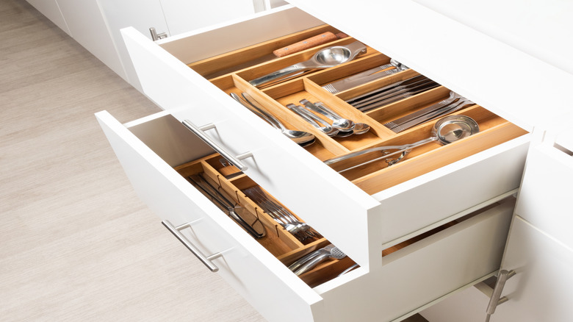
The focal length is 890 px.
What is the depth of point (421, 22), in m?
1.979
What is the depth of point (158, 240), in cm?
292.4
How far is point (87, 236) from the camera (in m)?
2.986
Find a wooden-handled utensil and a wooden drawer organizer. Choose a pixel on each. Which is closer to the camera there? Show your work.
Wooden-handled utensil: at (308, 43), depth ~ 228.0 cm
Wooden drawer organizer: at (379, 134), depth ~ 197.4 cm
Comparison: 197.4 < 228.0
Answer: wooden drawer organizer
